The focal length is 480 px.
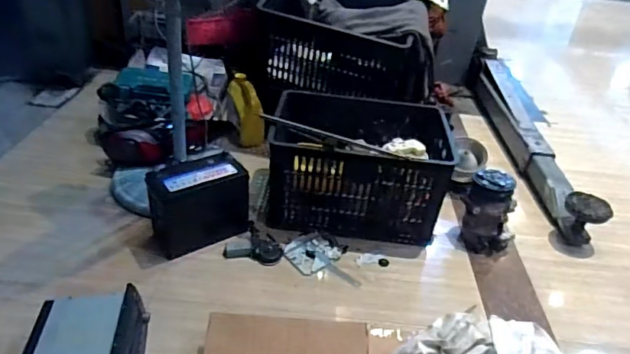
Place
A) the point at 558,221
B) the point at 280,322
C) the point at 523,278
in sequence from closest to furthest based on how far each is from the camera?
1. the point at 280,322
2. the point at 523,278
3. the point at 558,221

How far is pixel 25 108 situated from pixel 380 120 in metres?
1.562

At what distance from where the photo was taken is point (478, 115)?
2251mm

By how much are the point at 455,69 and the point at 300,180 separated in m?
1.440

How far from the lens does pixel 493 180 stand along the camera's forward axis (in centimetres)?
133.3

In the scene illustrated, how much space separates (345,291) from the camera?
120.7 centimetres

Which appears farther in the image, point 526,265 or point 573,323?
point 526,265

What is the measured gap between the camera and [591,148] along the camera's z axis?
196.2cm

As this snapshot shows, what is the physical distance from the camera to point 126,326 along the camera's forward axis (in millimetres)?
927

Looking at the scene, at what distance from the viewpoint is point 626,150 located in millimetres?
1895

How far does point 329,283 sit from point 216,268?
29.2cm

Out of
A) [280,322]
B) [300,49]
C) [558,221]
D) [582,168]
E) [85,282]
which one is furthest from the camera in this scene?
[582,168]

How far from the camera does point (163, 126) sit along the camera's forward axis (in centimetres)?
161.2

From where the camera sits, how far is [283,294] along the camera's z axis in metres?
1.186

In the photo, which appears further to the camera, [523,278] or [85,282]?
[523,278]

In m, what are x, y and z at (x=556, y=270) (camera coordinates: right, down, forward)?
(0.680, 0.263, 1.343)

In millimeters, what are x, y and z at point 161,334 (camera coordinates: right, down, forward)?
(-339, 349, 1055)

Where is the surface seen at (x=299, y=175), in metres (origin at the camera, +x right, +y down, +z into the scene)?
(-0.043, -0.003, 1.305)

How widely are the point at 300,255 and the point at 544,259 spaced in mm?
706

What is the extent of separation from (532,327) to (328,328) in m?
0.444

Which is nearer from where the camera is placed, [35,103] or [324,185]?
[324,185]

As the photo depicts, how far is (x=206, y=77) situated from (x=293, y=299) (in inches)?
44.95

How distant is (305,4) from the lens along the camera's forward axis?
5.775 ft
